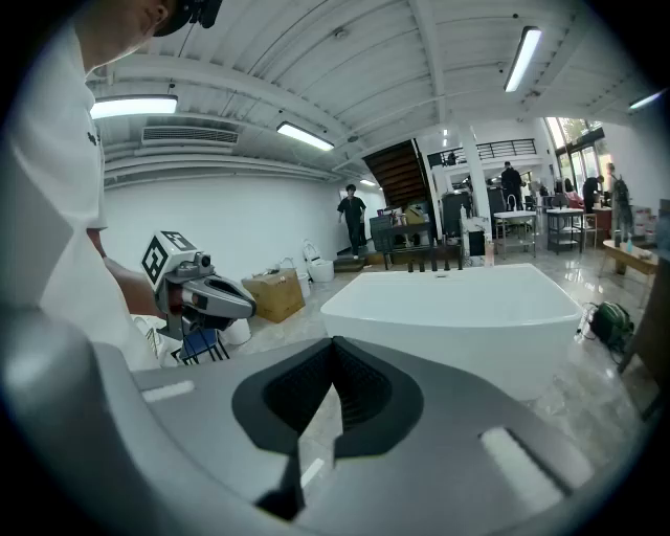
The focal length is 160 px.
The estimated depth of the point at (314, 278) from the camera is 12 ft.
The estimated depth of the point at (421, 210) from the camera is 12 ft.
The estimated depth of the point at (371, 180) from the camera is 18 ft.
The estimated depth of the point at (325, 133) from the camera is 8 ft.
The estimated depth of the point at (347, 295) from the camera is 4 ft.
The estimated depth of the point at (258, 160) from the camera is 8 ft.
The point at (459, 269) appears at a camera distance of 3 ft.
The point at (421, 210) and the point at (371, 180) are 9 ft apart.
